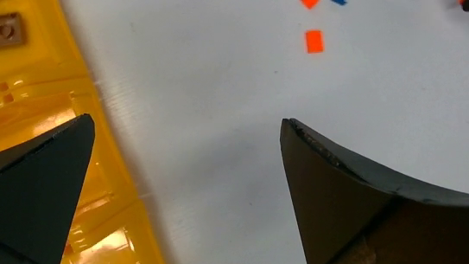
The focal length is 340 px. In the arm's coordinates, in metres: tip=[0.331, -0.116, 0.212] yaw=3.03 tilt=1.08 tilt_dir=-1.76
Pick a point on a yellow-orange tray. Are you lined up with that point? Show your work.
Yellow-orange tray: pixel (2, 99)
Spot straight below the gripper: (166, 138)
Gap right in the image ≈ -0.128 m
Gap up in the image ≈ 0.024 m
Image right, in the arm's axes = (cos(yaw), sin(yaw)) = (cos(3.03), sin(3.03)) = (-0.994, 0.111)
Image up, in the arm's axes = (-sin(yaw), cos(yaw)) = (-0.111, -0.994)
Move = gap right * image right + gap up * image up = -0.128 * (-0.994, 0.111) + 0.024 * (-0.111, -0.994) = (0.125, -0.038) m
Goal = tip + move = (0.331, -0.116) + (0.125, -0.038) = (0.456, -0.154) m
Length of the move = sqrt(0.125^2 + (-0.038)^2) = 0.131 m
Lined up (within 0.02 m)? 0.131 >= 0.02, so no
